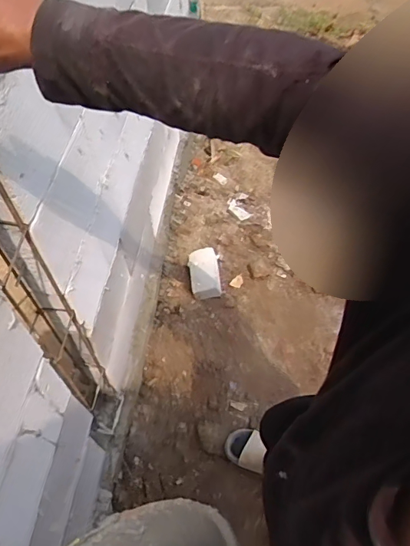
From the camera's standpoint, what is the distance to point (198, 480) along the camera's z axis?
1261 mm

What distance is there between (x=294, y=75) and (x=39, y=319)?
80.3cm

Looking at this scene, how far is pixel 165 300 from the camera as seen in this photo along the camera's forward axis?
1.61m

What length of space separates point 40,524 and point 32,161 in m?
0.72

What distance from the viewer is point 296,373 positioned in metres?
1.48

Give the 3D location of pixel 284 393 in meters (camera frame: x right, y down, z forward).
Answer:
(0.261, 0.394, 1.440)

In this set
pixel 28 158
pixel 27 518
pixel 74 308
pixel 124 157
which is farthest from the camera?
pixel 124 157

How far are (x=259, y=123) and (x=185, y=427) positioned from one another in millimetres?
1140

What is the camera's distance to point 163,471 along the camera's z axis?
1.27m

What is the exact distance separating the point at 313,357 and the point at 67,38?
1.36 meters

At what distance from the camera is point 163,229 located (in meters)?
1.74

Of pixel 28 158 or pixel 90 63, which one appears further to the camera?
pixel 28 158

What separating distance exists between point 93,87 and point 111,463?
3.678 feet

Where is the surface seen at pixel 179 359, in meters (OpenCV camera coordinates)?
(-0.088, 0.295, 1.497)

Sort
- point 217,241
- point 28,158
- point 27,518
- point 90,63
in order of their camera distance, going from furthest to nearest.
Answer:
point 217,241
point 27,518
point 28,158
point 90,63

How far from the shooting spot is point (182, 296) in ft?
5.30

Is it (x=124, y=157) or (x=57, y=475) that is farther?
(x=124, y=157)

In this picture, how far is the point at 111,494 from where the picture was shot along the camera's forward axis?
46.83 inches

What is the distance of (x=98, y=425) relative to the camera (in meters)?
1.24

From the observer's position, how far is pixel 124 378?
136.0 cm

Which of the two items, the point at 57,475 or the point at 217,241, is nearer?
the point at 57,475

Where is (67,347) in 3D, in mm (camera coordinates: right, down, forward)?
(-330, 180, 1057)

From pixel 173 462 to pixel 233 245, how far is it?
0.85 metres
